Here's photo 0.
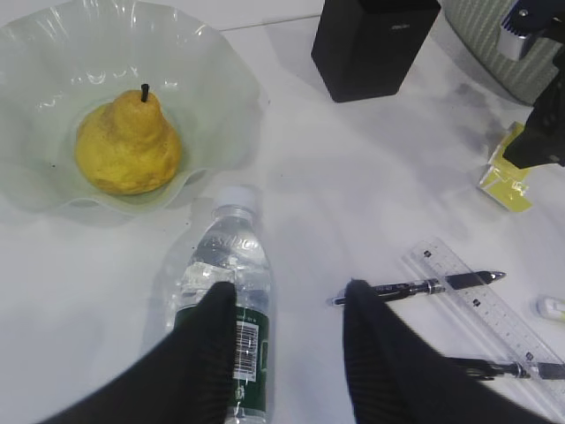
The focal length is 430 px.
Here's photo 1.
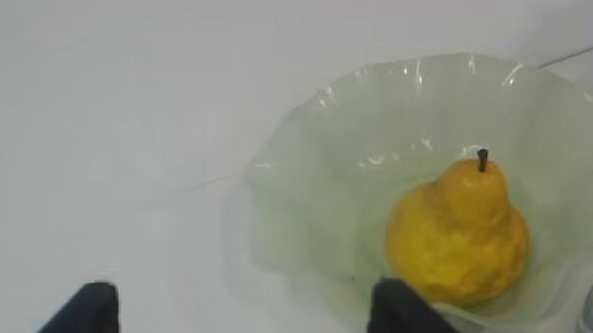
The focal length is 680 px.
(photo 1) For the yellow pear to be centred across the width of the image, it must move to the left.
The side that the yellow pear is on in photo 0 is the left.
